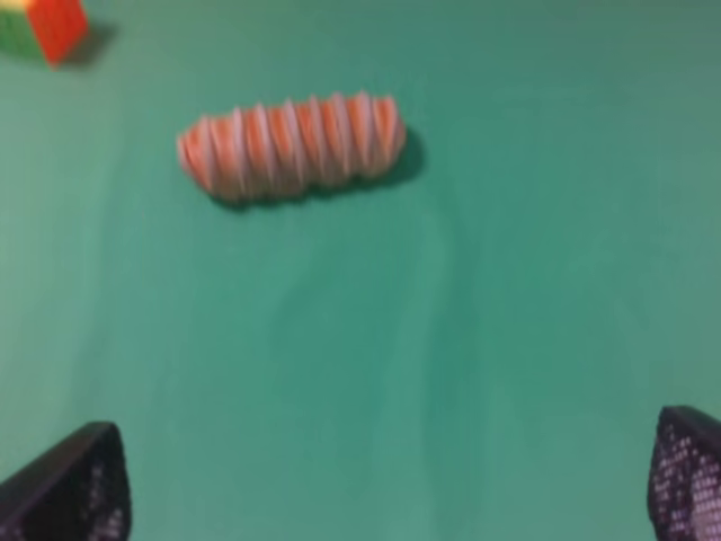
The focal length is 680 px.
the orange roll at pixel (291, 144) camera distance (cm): 42.3
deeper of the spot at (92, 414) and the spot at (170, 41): spot at (170, 41)
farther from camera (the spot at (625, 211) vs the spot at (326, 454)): spot at (625, 211)
